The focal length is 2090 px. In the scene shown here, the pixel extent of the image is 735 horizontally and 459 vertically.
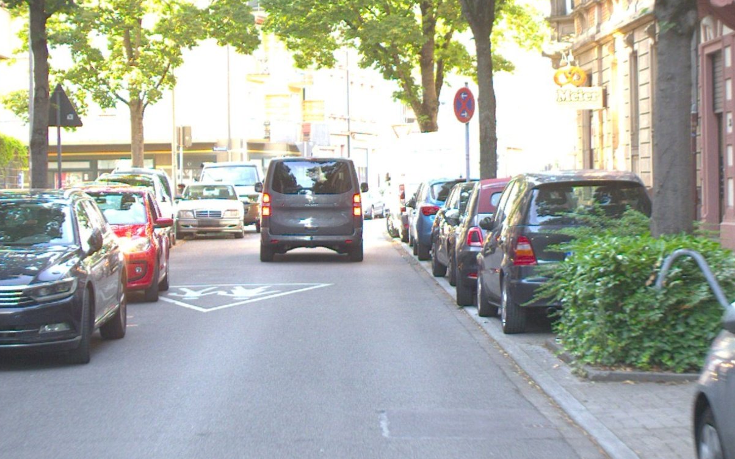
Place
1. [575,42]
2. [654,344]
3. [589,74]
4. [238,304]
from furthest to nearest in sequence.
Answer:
[575,42], [589,74], [238,304], [654,344]

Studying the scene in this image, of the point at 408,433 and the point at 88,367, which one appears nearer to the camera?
the point at 408,433

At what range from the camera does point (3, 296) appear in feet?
55.6

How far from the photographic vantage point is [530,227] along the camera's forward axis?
805 inches

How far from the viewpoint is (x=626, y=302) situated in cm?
1598

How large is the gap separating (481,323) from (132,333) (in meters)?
4.49

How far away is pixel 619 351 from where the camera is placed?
16034 millimetres

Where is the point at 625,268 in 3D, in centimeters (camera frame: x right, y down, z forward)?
(198, 30, 1607)

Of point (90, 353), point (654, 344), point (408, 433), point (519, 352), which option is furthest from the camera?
point (519, 352)

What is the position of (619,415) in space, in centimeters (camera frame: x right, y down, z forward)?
(168, 123, 1398)

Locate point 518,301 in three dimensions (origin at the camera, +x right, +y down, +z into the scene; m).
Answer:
(1.47, 0.70, 20.41)

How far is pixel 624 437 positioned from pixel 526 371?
472 centimetres

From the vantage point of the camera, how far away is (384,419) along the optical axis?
13.9 m

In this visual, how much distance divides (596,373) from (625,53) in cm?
3091

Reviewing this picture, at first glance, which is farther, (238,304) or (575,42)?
(575,42)

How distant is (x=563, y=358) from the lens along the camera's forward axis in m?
18.2

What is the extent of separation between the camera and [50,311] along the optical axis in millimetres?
17207

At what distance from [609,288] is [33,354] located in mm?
4662

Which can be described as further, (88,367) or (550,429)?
(88,367)

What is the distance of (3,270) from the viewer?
56.5 feet

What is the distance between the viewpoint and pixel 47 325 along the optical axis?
17.0 meters

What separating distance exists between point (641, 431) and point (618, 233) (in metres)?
5.40

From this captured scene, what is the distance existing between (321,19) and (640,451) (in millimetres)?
41113
